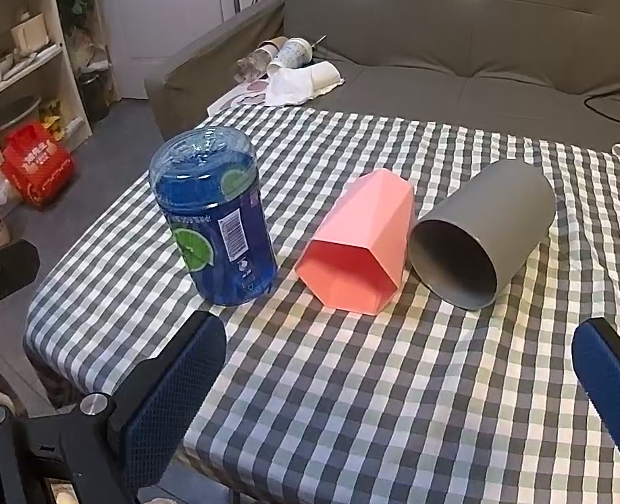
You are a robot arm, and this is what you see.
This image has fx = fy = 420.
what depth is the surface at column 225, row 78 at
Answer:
104.1 centimeters.
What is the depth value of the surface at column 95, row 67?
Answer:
177.7 centimeters.
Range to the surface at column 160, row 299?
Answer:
30.6 centimeters.
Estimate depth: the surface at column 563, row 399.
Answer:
20.5 centimeters.
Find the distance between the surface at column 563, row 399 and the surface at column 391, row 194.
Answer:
17.8 centimeters.
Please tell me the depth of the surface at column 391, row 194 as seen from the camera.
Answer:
28.1 centimeters.
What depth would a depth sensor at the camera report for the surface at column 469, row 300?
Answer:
26.5 centimeters.
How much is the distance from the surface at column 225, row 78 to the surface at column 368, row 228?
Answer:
94.7 centimeters.
